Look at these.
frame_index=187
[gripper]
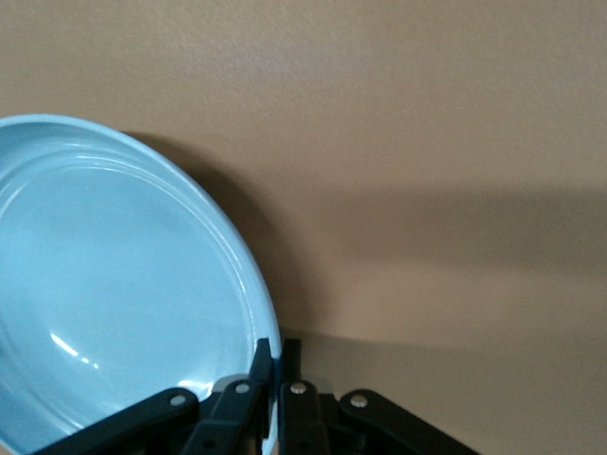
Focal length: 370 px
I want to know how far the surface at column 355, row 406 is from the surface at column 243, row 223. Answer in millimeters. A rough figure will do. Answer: Around 85 mm, point to point.
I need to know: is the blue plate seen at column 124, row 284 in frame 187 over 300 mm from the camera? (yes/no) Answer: no
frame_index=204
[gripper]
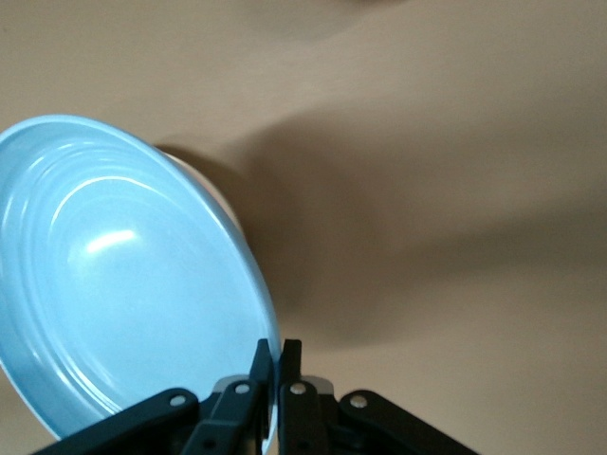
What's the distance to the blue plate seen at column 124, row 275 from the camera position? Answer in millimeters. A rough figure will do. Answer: Approximately 178 mm.
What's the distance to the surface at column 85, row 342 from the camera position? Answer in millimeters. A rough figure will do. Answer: It's roughly 193 mm from the lens.
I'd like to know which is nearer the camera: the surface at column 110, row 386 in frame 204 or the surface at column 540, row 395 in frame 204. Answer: The surface at column 110, row 386 in frame 204 is closer.
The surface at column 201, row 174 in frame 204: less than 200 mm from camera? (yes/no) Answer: no
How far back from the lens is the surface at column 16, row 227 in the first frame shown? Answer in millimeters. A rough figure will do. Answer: Close to 175 mm.
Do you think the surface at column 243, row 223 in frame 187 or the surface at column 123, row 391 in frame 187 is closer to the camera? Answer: Looks like the surface at column 243, row 223 in frame 187.
